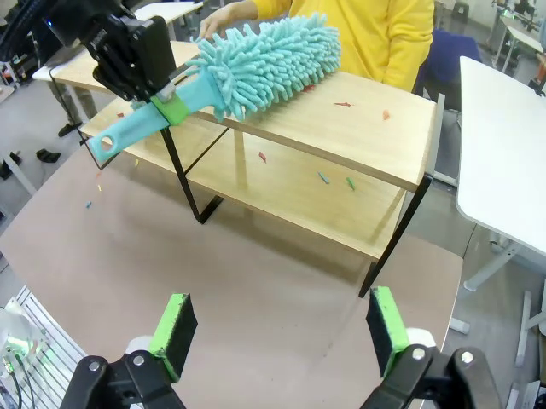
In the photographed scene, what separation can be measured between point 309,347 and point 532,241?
0.628m

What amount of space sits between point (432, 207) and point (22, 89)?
4.769 meters

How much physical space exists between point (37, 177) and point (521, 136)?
113.72 inches

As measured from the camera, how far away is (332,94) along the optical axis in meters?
0.427

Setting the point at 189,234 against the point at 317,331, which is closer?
the point at 317,331

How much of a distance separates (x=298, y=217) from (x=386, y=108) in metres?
0.227

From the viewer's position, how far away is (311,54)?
1.282 feet

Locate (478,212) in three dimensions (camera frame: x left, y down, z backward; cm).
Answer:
(-51.0, 0.5, -65.2)

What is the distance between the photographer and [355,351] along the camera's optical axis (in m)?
0.528

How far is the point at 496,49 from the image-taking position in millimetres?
2837

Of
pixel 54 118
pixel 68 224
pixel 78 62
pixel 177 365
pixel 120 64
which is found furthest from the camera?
pixel 54 118

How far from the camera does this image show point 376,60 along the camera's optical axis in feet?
2.356

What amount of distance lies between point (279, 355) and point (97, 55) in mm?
543

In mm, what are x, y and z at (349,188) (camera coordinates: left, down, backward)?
(-139, -40, -552)

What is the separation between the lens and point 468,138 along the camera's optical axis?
820mm

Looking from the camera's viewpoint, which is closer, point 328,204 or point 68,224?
point 328,204

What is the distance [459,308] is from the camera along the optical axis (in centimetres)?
117.4

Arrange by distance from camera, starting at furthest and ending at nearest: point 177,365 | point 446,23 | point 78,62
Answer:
point 446,23, point 78,62, point 177,365

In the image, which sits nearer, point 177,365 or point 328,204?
point 177,365

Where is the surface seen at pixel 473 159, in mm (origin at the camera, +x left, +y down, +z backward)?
(-583, -149, -762)

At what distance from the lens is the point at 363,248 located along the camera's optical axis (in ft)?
1.566

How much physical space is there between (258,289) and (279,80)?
411 mm

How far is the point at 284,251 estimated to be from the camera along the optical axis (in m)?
0.661
